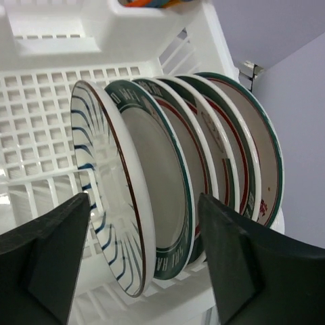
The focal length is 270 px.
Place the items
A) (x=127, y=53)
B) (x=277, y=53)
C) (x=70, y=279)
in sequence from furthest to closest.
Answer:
1. (x=277, y=53)
2. (x=127, y=53)
3. (x=70, y=279)

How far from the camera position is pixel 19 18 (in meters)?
0.337

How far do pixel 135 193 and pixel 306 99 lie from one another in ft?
1.304

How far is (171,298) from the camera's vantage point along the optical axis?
0.241m

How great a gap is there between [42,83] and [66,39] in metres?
0.066

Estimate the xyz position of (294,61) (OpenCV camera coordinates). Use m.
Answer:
(0.241, -0.186, 0.504)

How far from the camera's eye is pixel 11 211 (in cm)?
26.3

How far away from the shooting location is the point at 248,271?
0.078m

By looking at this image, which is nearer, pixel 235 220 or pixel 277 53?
pixel 235 220

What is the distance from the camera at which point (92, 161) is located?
31.7cm

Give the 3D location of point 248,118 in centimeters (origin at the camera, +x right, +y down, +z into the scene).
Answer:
(7.4, -3.8, 23.7)

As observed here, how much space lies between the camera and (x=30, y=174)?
12.66 inches

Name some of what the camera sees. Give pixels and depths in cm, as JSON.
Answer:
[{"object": "blue-striped plate", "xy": [106, 203], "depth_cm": 30.5}]

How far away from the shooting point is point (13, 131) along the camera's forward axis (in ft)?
1.047

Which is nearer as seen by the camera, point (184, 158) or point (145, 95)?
point (184, 158)

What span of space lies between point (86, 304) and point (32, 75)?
0.289m

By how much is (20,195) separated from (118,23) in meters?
0.235

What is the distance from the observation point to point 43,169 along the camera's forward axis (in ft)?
1.077
